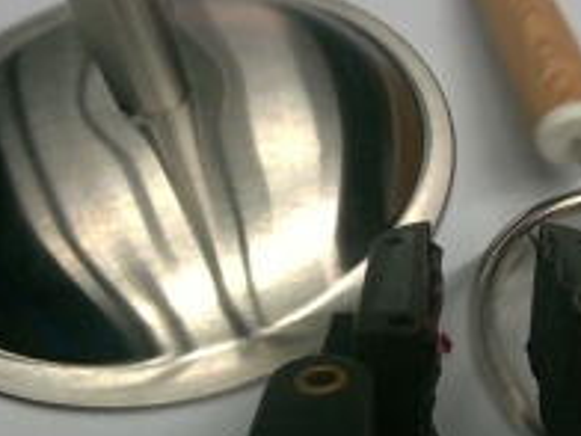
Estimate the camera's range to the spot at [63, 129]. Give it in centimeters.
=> approximately 18.4 centimeters
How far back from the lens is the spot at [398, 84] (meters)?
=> approximately 0.184 meters
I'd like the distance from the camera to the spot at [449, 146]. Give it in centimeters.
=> approximately 16.9 centimeters
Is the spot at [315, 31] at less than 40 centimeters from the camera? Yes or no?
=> yes
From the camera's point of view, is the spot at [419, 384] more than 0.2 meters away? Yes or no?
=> no
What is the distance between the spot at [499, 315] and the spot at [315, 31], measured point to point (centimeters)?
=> approximately 10.9 centimeters
